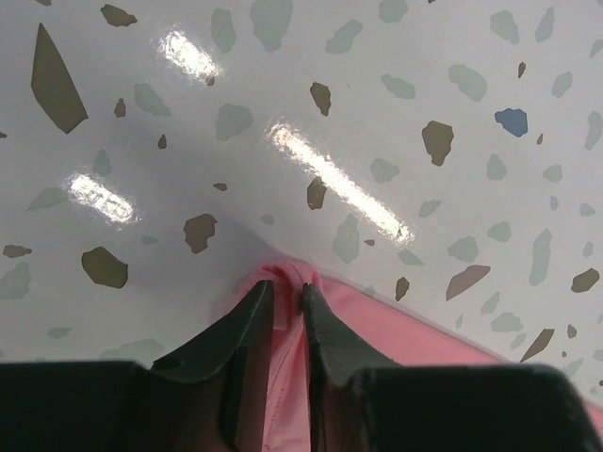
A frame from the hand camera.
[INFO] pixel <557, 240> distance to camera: 19 centimeters.
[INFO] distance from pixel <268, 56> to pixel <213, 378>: 12 centimeters.
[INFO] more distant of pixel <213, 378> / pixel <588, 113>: Pixel <588, 113>.
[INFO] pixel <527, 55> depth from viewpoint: 16 centimeters.
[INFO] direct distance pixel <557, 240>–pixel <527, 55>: 10 centimeters.
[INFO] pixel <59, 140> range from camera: 13 centimeters.
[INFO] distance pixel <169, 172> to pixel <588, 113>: 19 centimeters.
